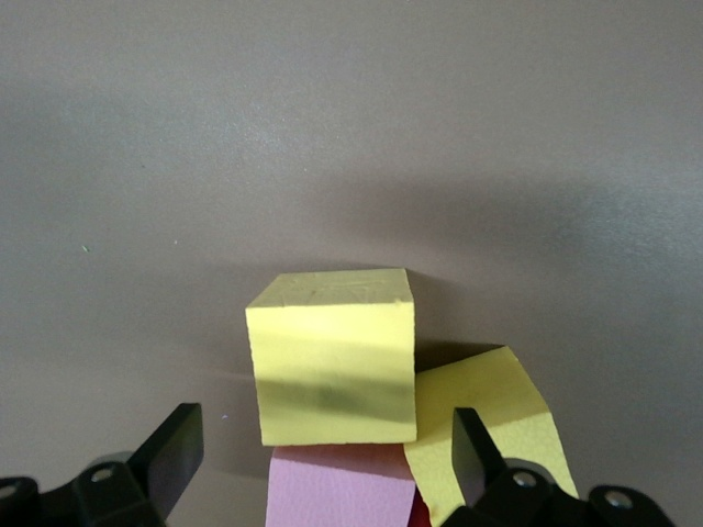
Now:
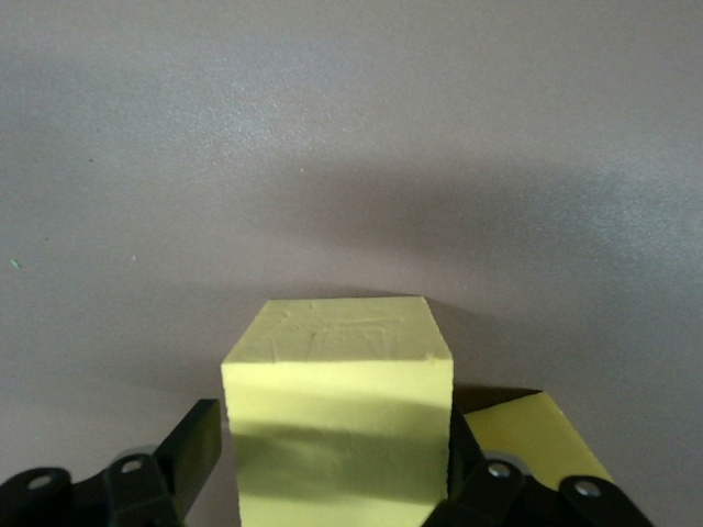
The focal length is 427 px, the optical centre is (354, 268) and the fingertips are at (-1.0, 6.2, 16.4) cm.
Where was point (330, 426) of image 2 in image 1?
[325, 354]
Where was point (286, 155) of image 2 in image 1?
[293, 158]
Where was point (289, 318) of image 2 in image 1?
[296, 283]
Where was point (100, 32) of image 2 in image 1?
[151, 69]
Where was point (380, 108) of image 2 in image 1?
[366, 119]
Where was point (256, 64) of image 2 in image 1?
[268, 88]
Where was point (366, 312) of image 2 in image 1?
[356, 278]
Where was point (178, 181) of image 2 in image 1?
[210, 181]
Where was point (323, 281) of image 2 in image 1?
[324, 257]
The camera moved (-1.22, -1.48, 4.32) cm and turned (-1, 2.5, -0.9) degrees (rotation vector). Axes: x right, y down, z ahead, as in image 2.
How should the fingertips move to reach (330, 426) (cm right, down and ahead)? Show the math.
Match in image 1: (325, 354)
Lens distortion: small
Corrected for the turn = (325, 354) rotated by (1, -2.5, 0.9) degrees = (305, 346)
Shift in y = 346 - 426 = -80 px
Pixels from centre = 346 - 268 = 78 px
Depth = (focal length * move down - pixels from centre * move ahead) / shift = (427 * (-1.48) - 78 * 4.32) / (-80) = (-631.96 - 336.96) / (-80) = -968.92 / (-80) = 12.1 cm
Right of the camera = (x - centre x) * depth / focal length = (330 - 354) * 12.1 / 427 = -0.7 cm
Down from the camera = (y - centre y) * depth / focal length = (426 - 268) * 12.1 / 427 = 4.5 cm
From the fingertips = (right, down, depth) - fingertips = (-0.7, 4.5, 12.1) - (-1.0, 6.2, 16.4) = (0.3, -1.7, -4.3) cm
Would closing now pinch that exact spot? no
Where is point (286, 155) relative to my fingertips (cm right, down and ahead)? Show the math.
Match in image 1: (293, 158)
Lens distortion: small, but there's too little parallax to triangulate reliably
Depth ≈ 16.2 cm
Right of the camera = (x - centre x) * depth / focal length = (286 - 354) * 16.2 / 427 = -2.6 cm
Down from the camera = (y - centre y) * depth / focal length = (155 - 268) * 16.2 / 427 = -4.3 cm
From the fingertips = (right, down, depth) - fingertips = (-2.6, -4.3, 16.2) - (-1.0, 6.2, 16.4) = (-1.6, -10.5, -0.2) cm
Would closing now pinch that exact spot? no
